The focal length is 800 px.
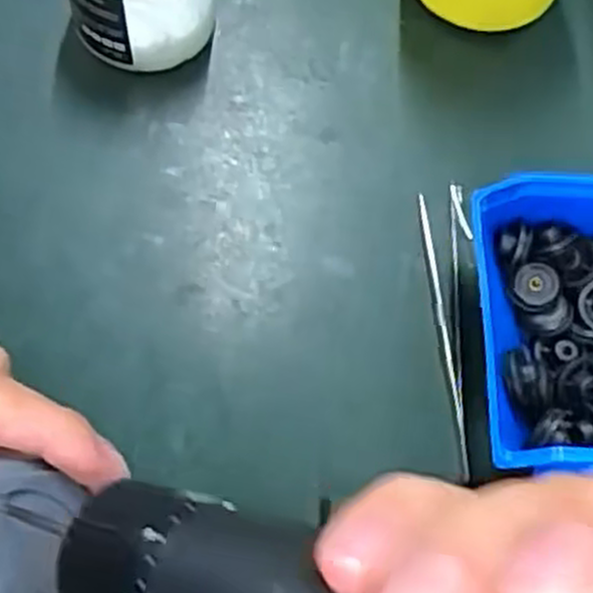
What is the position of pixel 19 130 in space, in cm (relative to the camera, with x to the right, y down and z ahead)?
(-14.1, -8.4, 39.4)

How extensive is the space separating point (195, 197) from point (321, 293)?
78mm

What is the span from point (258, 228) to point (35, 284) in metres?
0.108

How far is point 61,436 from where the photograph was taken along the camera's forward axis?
226 millimetres

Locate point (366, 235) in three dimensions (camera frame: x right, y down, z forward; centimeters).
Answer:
(3.4, -3.1, 39.2)

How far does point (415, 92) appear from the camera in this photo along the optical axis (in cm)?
42.6

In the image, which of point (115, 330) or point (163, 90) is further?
point (163, 90)

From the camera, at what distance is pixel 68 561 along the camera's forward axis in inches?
6.97

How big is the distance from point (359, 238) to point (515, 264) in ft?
0.249

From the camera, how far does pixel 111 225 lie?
379 millimetres

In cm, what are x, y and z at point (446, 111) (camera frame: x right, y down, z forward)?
(7.9, -9.8, 42.0)

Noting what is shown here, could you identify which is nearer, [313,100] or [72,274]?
[72,274]

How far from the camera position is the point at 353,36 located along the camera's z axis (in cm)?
43.6

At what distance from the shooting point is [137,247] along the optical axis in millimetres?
378

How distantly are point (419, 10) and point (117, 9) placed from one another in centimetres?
17.3

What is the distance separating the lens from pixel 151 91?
1.327 ft

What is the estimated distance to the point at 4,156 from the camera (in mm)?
389

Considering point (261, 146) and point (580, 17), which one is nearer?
point (261, 146)

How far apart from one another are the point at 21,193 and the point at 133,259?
0.067 m

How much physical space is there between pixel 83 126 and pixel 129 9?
71 millimetres
